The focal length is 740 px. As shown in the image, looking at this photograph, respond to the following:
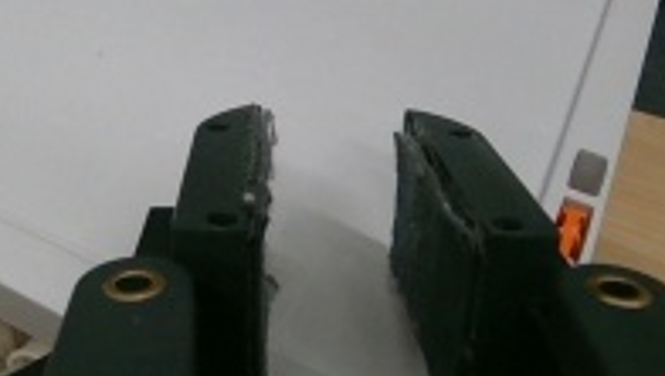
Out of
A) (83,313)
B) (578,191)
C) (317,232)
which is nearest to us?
(83,313)

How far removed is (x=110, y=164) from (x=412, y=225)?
0.057 metres

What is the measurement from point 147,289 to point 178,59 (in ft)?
0.270

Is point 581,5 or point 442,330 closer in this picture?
point 442,330

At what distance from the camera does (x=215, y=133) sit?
3.58 inches

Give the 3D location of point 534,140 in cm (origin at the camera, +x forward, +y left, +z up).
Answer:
(13.4, -3.6, 0.9)

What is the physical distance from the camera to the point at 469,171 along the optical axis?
8.4 cm

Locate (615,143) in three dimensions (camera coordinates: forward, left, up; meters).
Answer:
(0.130, -0.048, 0.008)

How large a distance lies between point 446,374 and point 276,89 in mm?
72

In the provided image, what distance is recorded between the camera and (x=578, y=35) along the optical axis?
15.5 centimetres

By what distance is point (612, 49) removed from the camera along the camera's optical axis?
0.149 metres

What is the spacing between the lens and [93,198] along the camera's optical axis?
0.383 ft

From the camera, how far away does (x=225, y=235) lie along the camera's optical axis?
0.072 metres

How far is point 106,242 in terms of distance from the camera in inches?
4.36

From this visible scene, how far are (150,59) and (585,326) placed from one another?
10.2cm

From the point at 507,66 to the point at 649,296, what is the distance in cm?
8.4

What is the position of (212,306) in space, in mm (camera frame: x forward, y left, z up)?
(74, 12, -12)

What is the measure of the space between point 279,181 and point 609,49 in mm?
77

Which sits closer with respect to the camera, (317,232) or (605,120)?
(317,232)

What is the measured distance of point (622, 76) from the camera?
14.3 cm

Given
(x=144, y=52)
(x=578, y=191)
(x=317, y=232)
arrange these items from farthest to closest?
(x=144, y=52), (x=578, y=191), (x=317, y=232)

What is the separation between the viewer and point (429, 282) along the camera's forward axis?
8.6 centimetres

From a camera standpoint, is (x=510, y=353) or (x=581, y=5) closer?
(x=510, y=353)
